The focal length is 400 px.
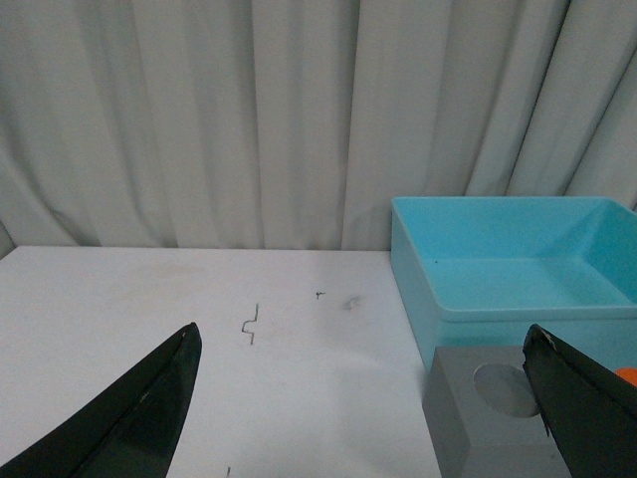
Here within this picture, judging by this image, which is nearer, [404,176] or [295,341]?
[295,341]

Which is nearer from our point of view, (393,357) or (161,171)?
(393,357)

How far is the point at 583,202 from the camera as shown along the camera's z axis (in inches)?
21.45

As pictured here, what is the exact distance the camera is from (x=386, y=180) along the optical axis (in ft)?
1.758

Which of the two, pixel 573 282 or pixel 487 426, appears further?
pixel 573 282

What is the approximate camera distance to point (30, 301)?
506 millimetres

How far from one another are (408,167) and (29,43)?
0.464 meters

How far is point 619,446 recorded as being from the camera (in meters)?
0.073

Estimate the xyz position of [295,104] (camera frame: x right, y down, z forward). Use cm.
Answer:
(-2.8, -16.9, 47.5)

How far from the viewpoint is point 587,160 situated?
0.524 m

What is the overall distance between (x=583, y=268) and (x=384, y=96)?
39.0cm

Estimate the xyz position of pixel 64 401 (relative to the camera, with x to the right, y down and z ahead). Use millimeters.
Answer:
(-246, 151, 381)

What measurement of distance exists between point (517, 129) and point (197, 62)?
1.298ft

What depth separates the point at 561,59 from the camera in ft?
1.473

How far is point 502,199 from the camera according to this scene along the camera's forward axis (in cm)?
54.2

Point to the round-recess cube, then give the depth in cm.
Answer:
(494, 418), 27.5 cm

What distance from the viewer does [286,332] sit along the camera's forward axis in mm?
464

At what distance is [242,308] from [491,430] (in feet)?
1.044
